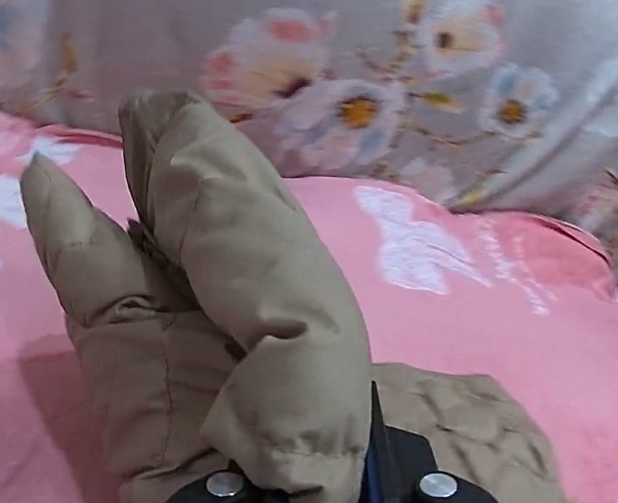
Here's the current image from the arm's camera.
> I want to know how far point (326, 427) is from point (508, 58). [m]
~0.820m
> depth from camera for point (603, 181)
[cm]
~89.6cm
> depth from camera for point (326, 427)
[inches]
~3.3in
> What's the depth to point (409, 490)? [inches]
~3.0in
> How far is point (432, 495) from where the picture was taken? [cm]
~7.2cm
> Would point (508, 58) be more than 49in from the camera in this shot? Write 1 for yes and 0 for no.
0
